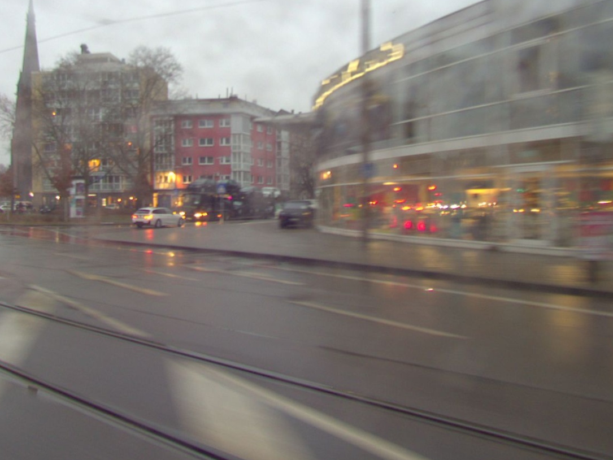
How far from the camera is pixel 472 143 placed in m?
17.8

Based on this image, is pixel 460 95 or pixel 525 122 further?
pixel 460 95

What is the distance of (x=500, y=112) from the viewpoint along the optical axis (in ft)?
55.3

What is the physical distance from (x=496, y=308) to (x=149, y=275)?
1001cm

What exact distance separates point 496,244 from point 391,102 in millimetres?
6471

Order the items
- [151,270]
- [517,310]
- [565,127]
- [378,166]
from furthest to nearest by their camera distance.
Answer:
1. [378,166]
2. [517,310]
3. [565,127]
4. [151,270]

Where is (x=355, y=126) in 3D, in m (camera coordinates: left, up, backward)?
(-1.94, 4.15, -23.60)

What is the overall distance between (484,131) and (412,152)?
2892mm

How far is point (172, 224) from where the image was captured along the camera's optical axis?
4053 cm

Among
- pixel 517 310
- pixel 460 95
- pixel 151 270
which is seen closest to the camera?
pixel 151 270

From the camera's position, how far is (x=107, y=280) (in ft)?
36.4

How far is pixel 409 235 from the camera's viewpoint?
67.0 feet

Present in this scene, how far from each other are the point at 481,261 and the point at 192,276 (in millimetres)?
7067

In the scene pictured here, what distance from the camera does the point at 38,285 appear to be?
9770 mm

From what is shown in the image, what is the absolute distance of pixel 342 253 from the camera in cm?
1706

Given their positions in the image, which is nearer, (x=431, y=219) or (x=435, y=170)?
(x=435, y=170)

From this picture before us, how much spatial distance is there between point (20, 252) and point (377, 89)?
565 inches

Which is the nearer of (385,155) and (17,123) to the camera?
(385,155)

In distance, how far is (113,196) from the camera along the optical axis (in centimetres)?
7170

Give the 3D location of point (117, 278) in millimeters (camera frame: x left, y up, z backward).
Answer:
(3877, -986, -11253)

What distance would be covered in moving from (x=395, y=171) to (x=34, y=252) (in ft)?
43.0

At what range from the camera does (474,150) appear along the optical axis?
18.7 m

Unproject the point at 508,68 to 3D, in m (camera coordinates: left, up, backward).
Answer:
(-6.79, 5.39, -20.28)
